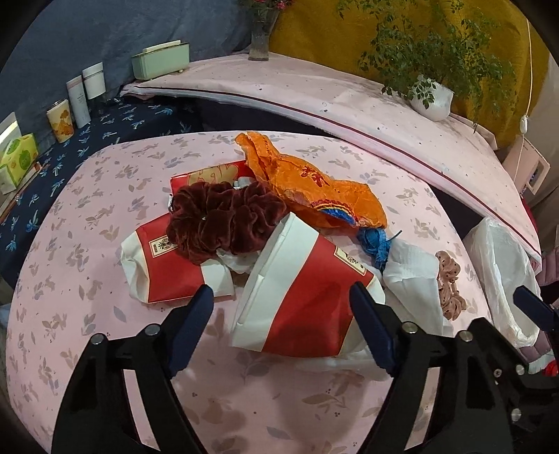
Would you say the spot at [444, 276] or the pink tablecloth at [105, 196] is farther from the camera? pink tablecloth at [105, 196]
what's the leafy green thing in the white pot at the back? it's a potted plant with trailing leaves.
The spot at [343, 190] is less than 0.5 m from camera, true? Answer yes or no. yes
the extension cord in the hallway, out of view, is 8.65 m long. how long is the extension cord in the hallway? the extension cord in the hallway is 8.65 m long.
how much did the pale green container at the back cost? can't tell from the photo
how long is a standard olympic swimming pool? 50 metres
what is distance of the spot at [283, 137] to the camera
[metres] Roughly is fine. 0.33
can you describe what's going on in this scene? a black gripper is reaching over a table with a pale patterned cloth, where a pile of crumpled red and white, brown, orange, blue and white items sits. behind it there's a ledge with a plant and a vase, and a few containers stand off to the left.
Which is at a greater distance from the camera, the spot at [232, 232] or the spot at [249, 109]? spot at [249, 109]
